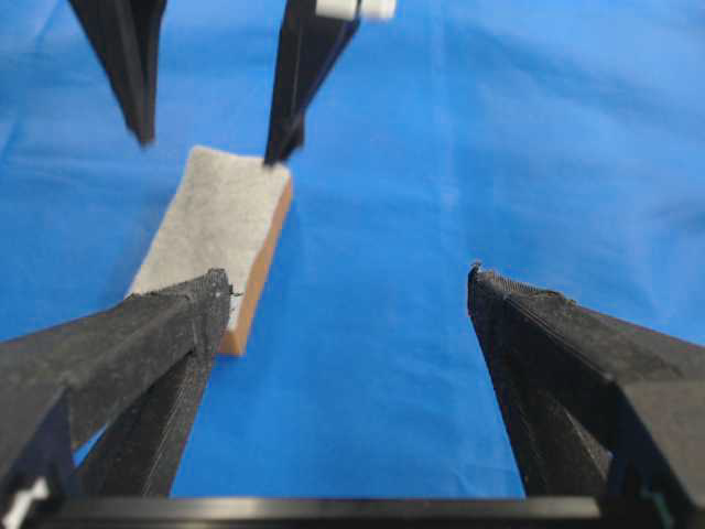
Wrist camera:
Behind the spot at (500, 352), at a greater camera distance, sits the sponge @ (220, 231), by 210 mm.
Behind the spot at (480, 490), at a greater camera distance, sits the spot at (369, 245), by 76 mm.
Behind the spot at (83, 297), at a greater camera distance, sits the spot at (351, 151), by 66 mm.
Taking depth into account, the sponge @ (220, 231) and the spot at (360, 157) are 115 mm apart.
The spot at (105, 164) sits 415 mm from the camera.
